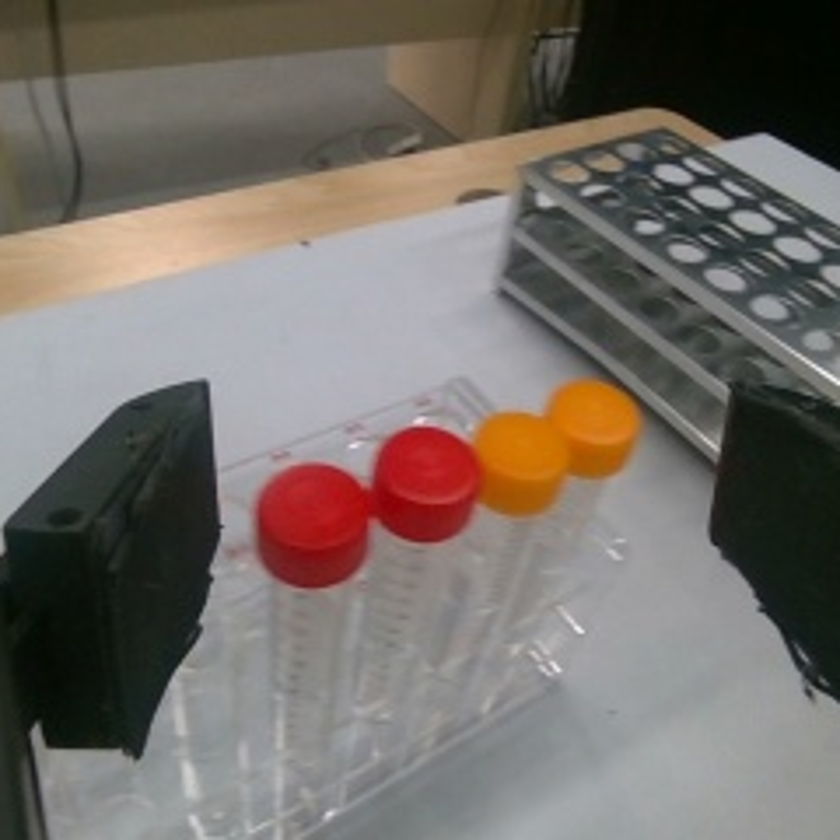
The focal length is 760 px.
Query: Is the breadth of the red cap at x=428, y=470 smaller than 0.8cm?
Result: No
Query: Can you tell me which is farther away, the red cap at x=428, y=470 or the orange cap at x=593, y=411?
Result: The orange cap
